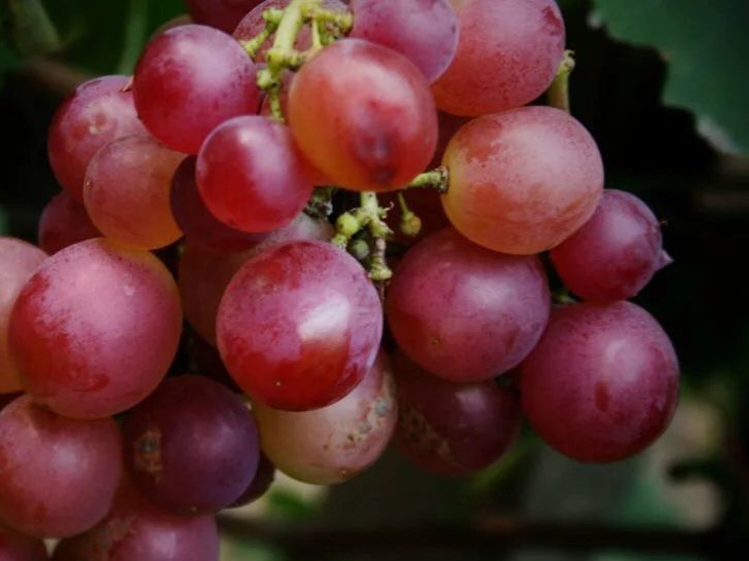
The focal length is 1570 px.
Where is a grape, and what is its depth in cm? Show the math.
Location: (96, 330)
Edges: (42, 402), (149, 254)
Size in the image = sqrt((149 - 42)^2 + (402 - 254)^2) = 183 px
Actual size ≈ 2.4 cm
Distance = focal length * actual size / size in the image = 1570 * 2.4 / 183 = 20.6 cm
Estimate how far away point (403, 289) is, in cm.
21.3
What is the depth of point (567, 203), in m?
0.204
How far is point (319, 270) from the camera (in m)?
0.193
